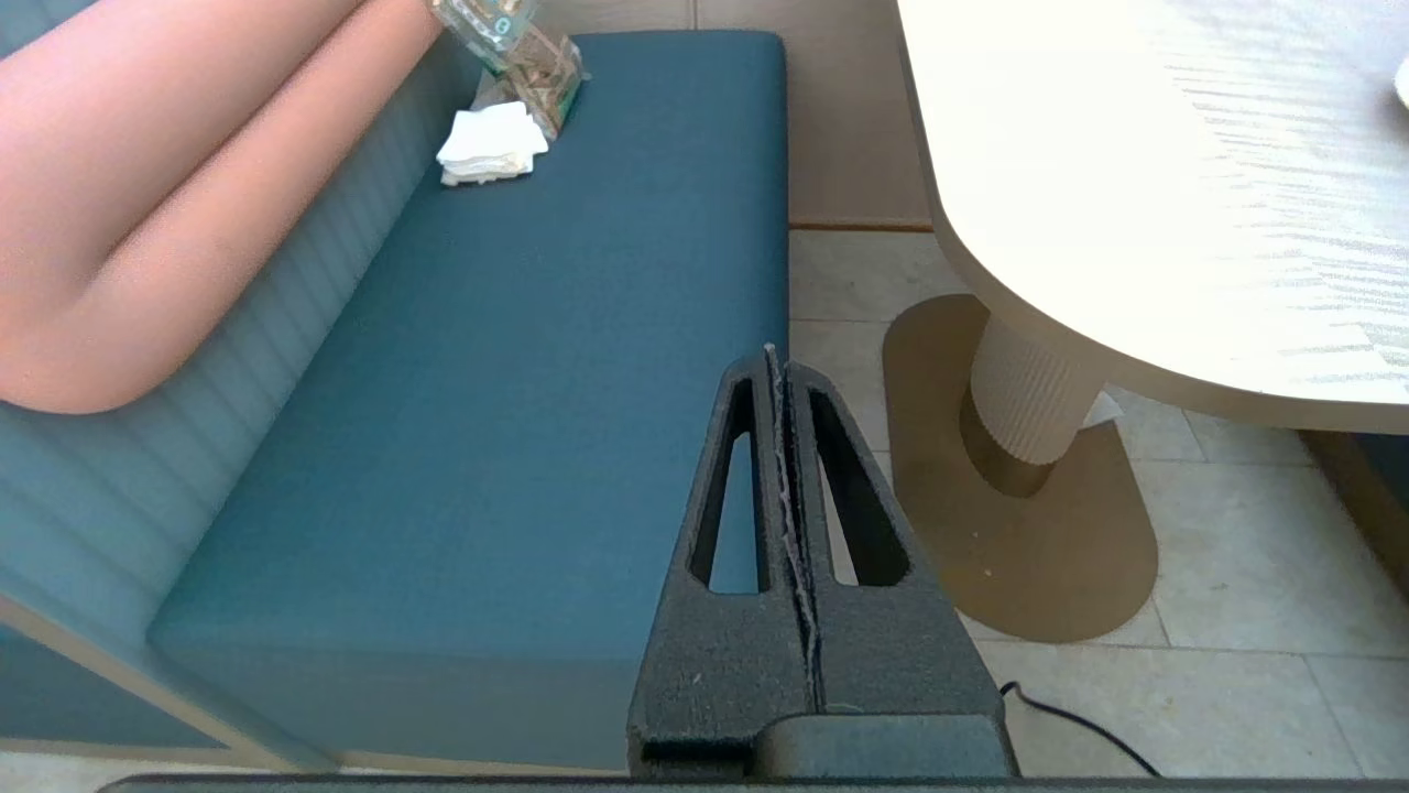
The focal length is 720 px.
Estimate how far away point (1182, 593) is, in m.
1.081
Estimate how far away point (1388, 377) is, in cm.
33.4
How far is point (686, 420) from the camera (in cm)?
71.0
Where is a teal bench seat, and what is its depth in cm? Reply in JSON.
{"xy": [408, 604], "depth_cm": 60.1}
